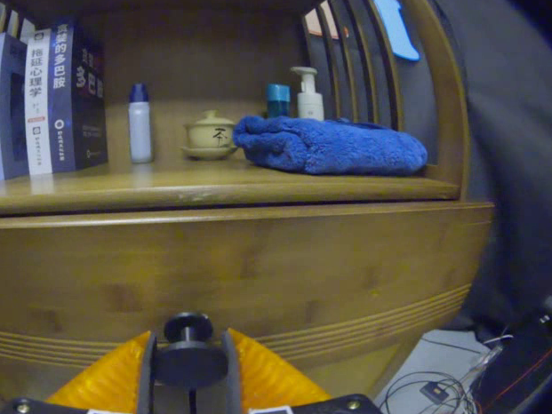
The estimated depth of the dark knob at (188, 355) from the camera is 116 mm.
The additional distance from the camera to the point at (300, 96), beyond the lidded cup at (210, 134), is 74 mm.
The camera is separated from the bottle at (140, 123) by 382 mm.
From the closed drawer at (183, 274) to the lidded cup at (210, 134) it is 301 mm.
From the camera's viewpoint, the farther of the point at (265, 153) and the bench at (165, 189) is the point at (265, 153).
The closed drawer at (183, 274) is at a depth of 156 mm.
